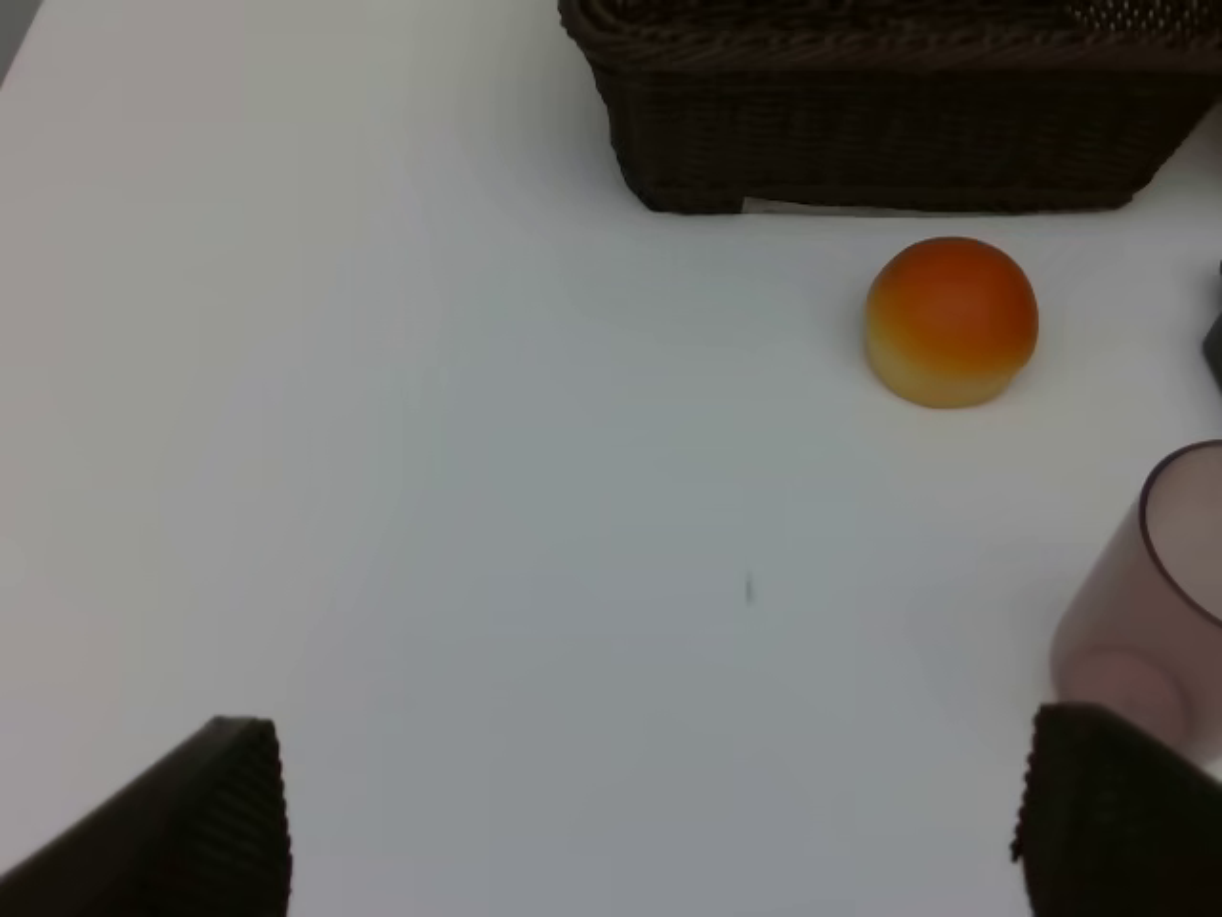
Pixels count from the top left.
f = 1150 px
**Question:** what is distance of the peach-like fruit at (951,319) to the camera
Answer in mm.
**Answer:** approximately 440 millimeters

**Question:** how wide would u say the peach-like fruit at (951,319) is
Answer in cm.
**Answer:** approximately 6.5 centimeters

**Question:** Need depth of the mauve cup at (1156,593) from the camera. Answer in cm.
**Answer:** approximately 30.8 centimeters

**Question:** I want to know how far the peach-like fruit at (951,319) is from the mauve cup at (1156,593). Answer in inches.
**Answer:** approximately 6.3 inches

